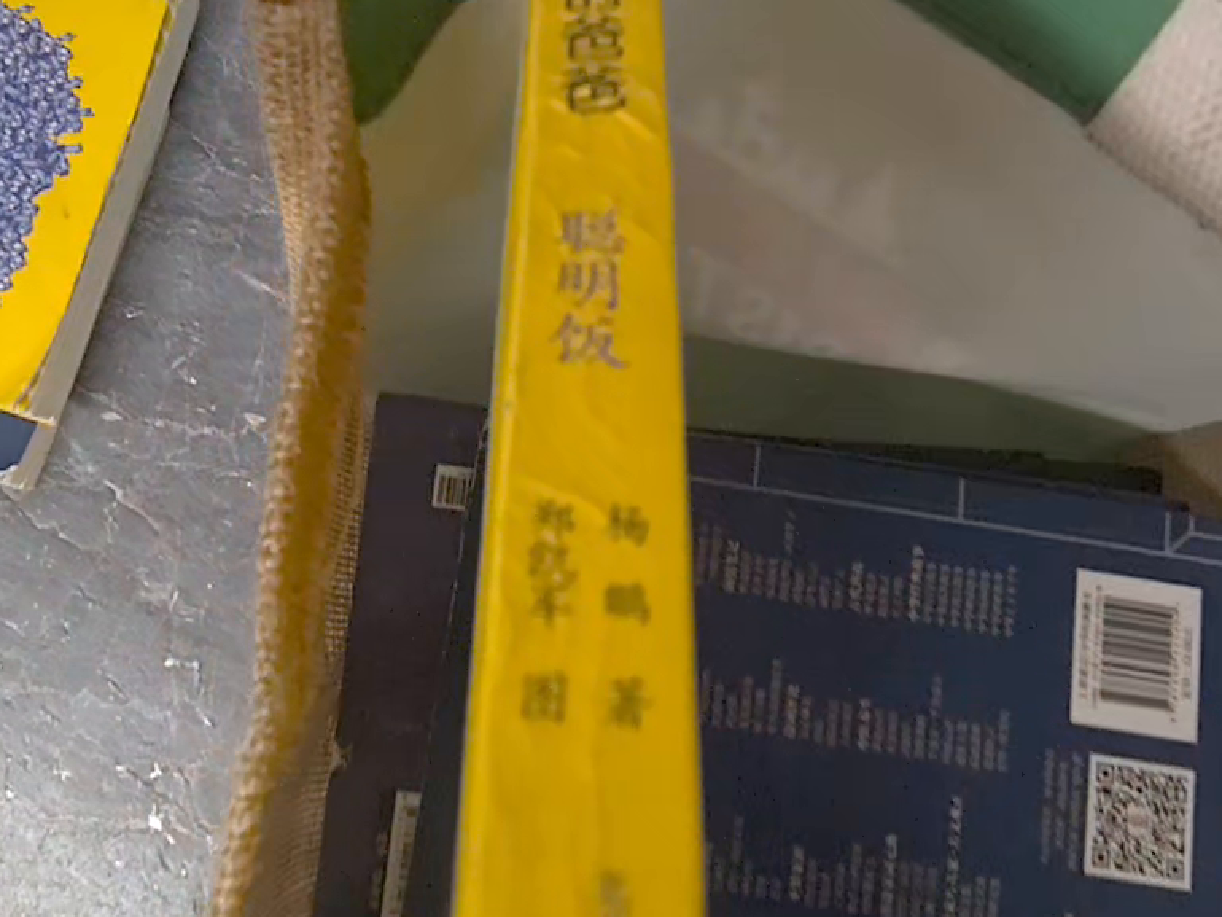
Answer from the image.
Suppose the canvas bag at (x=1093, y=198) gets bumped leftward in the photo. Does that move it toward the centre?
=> yes
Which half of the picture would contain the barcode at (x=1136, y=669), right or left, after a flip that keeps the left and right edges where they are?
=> right
